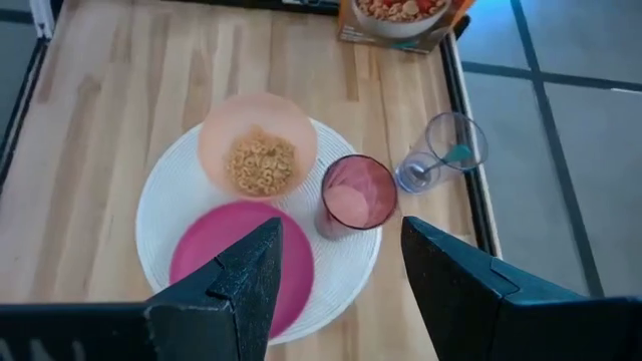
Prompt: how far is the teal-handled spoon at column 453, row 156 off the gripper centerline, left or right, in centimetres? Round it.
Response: 18 right

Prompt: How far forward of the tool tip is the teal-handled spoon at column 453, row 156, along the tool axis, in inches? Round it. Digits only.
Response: 14

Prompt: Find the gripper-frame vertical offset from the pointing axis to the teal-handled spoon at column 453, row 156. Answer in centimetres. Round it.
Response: 7 down

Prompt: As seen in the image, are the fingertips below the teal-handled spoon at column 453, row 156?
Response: yes

